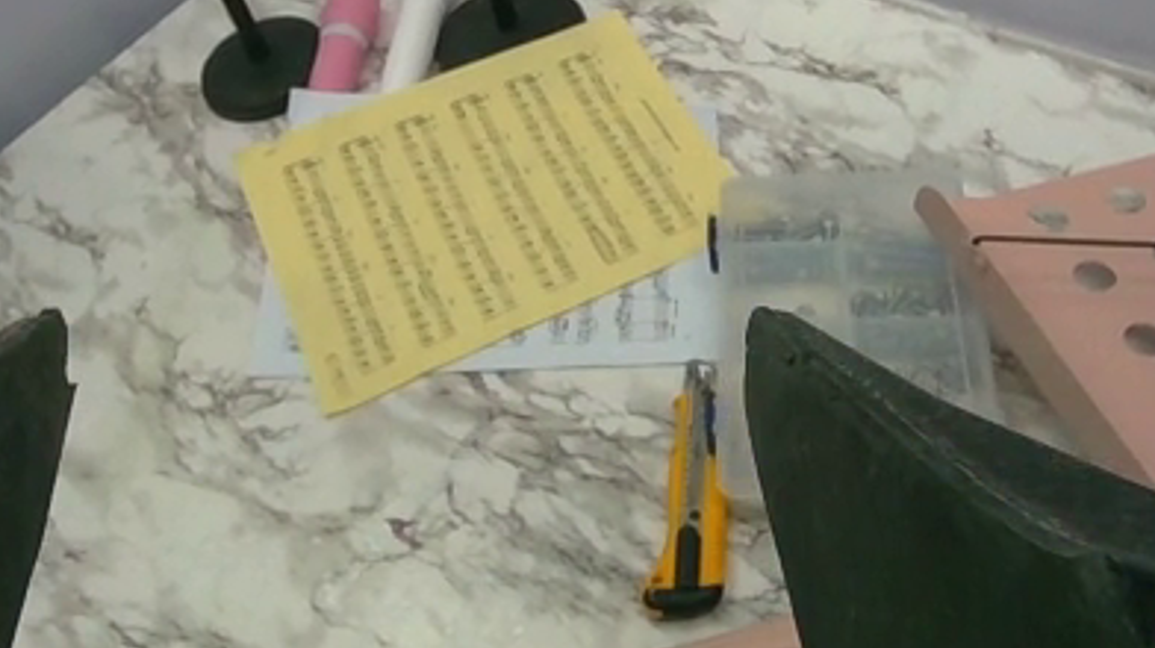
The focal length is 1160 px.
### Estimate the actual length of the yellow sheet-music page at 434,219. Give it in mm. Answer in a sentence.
Taking its longest dimension, the yellow sheet-music page at 434,219 measures about 297 millimeters.

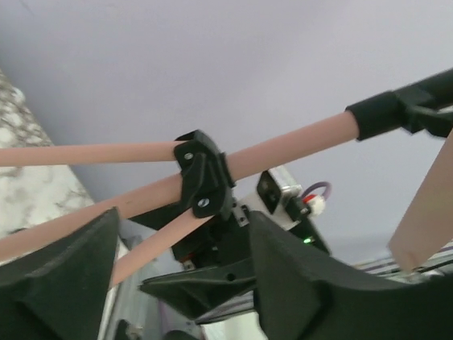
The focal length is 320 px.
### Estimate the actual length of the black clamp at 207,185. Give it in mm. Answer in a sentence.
Taking its longest dimension, the black clamp at 207,185 measures about 55 millimeters.

